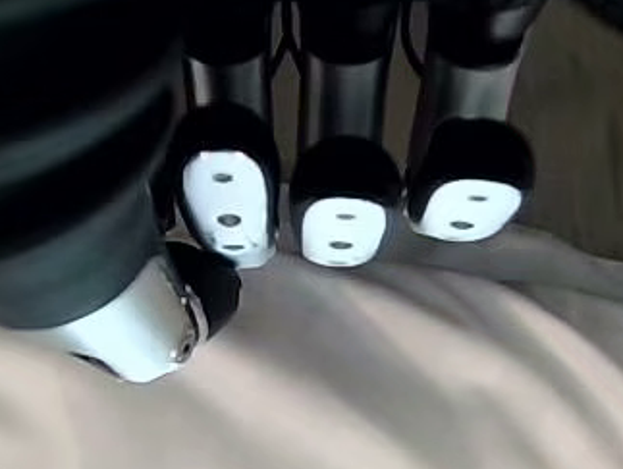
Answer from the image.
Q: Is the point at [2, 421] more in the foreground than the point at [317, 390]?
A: yes
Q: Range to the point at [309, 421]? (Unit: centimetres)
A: roughly 15.8 centimetres
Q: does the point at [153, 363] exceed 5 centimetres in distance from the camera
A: yes
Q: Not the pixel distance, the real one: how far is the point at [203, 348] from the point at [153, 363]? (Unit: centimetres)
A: roughly 4.4 centimetres
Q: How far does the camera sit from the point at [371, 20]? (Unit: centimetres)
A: roughly 9.5 centimetres
